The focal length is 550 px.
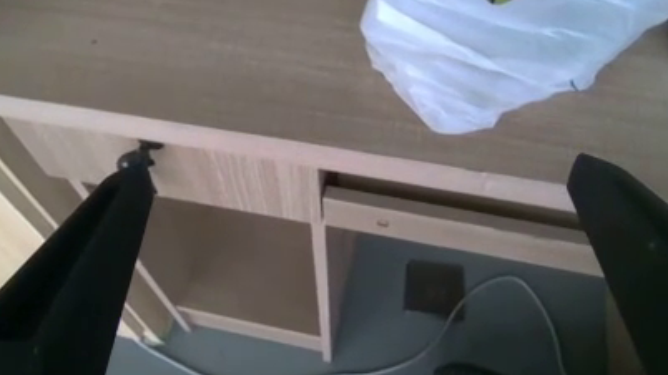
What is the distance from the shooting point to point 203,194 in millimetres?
515

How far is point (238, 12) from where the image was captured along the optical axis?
465mm

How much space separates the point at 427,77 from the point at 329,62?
10.0cm

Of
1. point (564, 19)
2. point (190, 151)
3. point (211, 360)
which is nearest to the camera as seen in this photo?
point (564, 19)

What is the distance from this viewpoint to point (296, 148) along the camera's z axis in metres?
0.400

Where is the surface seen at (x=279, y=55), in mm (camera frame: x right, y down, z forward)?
(-45, -106, 438)

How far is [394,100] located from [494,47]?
8.9 centimetres

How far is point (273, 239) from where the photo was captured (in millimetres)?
1003

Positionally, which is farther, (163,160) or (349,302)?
(349,302)

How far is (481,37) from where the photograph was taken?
0.345 meters

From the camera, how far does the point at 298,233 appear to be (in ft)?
3.349

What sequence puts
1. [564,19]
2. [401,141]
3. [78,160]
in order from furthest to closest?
[78,160] → [401,141] → [564,19]

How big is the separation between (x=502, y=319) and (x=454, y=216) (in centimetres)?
63.5

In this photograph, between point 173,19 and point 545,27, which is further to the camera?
point 173,19

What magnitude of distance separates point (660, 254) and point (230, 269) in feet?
3.005

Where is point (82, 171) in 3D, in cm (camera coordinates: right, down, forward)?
(-25.3, -1.5, 52.9)

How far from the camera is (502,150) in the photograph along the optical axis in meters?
0.393

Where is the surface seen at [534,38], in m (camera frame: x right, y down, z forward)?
(0.124, -0.092, 0.347)

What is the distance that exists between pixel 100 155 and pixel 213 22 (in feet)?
0.527

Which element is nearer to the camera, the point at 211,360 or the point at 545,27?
the point at 545,27

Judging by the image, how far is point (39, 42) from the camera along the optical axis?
0.443 metres

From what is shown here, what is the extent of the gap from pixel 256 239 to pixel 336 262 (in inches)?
12.75

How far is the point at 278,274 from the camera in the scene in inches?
38.12
